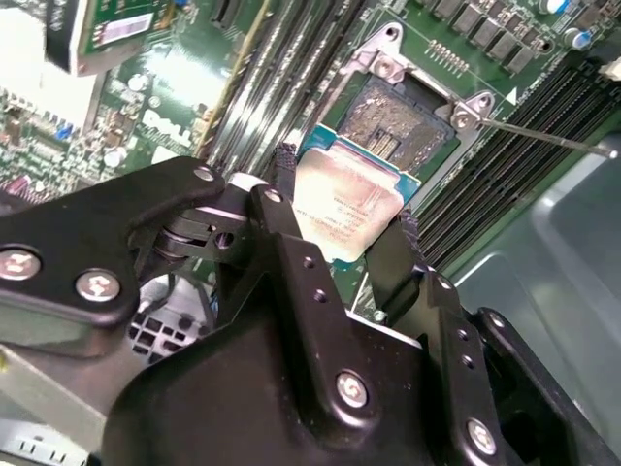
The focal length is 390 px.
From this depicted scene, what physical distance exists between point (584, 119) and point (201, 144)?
0.188 m

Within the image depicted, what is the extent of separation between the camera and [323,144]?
13.5cm

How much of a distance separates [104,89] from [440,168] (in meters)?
0.178

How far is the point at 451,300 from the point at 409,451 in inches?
2.22

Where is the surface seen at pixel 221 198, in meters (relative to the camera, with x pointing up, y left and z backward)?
(0.009, 0.024, -0.107)

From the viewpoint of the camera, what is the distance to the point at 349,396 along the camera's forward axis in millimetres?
60

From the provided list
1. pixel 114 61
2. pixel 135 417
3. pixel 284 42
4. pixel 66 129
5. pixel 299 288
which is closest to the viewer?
pixel 135 417

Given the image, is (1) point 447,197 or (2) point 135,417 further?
(1) point 447,197

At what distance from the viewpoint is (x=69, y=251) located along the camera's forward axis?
0.209ft

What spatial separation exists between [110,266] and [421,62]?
164 mm

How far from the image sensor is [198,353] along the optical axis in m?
0.063

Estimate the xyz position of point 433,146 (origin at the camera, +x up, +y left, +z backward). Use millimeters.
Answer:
(43, -63, -196)

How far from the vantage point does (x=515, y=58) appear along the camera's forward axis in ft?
0.550

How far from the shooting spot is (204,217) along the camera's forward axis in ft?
0.325

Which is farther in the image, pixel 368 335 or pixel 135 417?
pixel 368 335

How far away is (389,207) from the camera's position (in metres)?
0.145

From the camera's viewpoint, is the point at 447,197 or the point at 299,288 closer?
the point at 299,288

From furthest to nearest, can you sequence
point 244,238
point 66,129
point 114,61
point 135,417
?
point 66,129 > point 114,61 > point 244,238 > point 135,417

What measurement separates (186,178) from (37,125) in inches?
6.47

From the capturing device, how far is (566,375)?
6.12 inches

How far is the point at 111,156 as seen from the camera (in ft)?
0.698

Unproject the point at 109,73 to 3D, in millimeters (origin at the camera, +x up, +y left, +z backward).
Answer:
(78, 99, -189)

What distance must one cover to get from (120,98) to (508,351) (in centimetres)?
20.3
